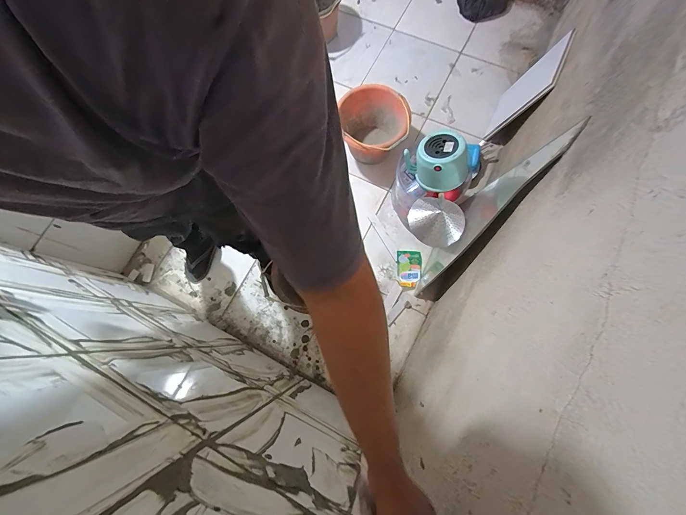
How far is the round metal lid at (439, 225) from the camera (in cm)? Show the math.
Edge pixels: (407, 222), (465, 222)
Real size ≈ 18.9 cm
Apparent size = 465 − 407 = 58 px
Focal length ≈ 300 px
Distance from the camera = focal length × real size ÷ apparent size = 300 × 18.9 ÷ 58 = 97.8 cm
